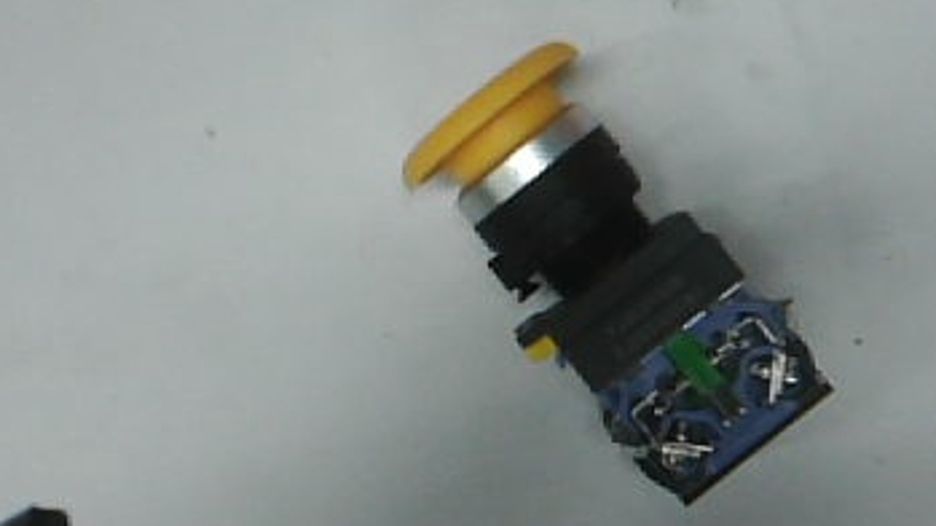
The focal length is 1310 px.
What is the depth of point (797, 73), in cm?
24.6
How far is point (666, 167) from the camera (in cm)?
24.6
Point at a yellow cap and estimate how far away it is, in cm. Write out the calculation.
Position in the image: (521, 100)
Edge pixels: (472, 94), (517, 148)
Apparent span = √((517 - 472)² + (148 - 94)²) = 70 px
Physical span ≈ 1.1 cm
Distance = focal length × physical span / apparent span = 1310 × 1.1 / 70 = 20.6 cm
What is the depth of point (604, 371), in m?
0.216
